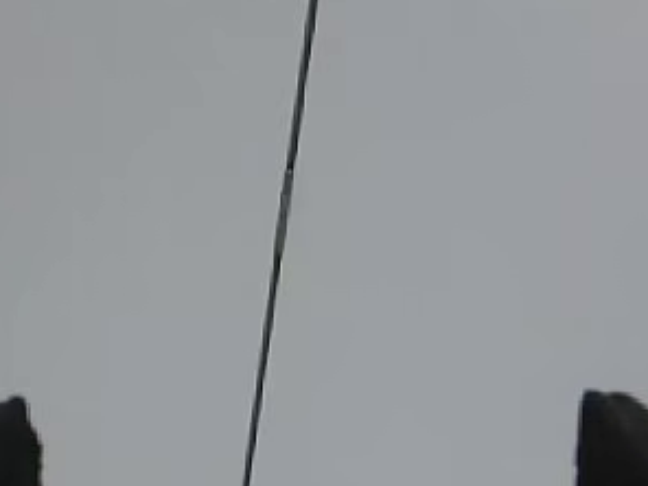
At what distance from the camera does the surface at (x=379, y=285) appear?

Approximately 535 millimeters

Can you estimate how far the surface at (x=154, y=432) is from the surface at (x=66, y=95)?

Approximately 185 millimeters

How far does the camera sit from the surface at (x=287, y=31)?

Approximately 500 millimeters

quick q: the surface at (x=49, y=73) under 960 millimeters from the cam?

Yep

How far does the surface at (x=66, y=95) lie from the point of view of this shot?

Approximately 524 millimeters

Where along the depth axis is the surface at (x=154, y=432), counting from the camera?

Approximately 577 millimeters

